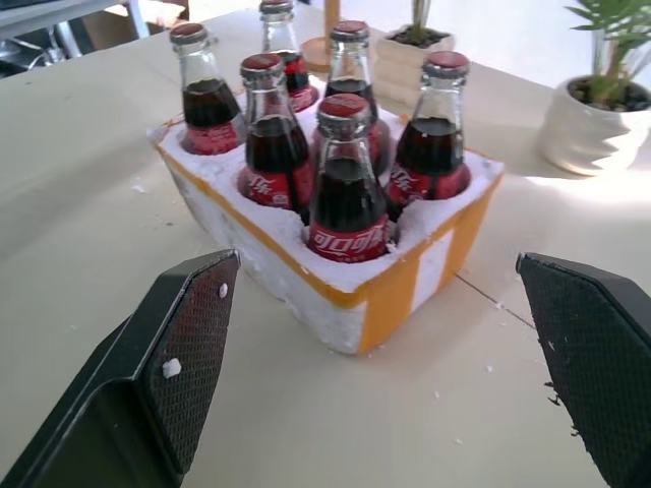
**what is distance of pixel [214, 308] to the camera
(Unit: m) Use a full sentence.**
The camera sees pixel [214, 308] at a depth of 0.084 m.

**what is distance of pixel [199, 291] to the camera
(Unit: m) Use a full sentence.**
The camera sees pixel [199, 291] at a depth of 0.076 m.

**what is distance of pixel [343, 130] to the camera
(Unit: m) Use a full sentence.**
The camera sees pixel [343, 130] at a depth of 0.212 m.

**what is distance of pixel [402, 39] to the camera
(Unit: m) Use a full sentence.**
The camera sees pixel [402, 39] at a depth of 0.569 m.

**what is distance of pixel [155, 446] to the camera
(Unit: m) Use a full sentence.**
The camera sees pixel [155, 446] at a depth of 0.063 m.

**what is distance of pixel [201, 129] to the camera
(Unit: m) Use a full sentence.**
The camera sees pixel [201, 129] at a depth of 0.325 m.

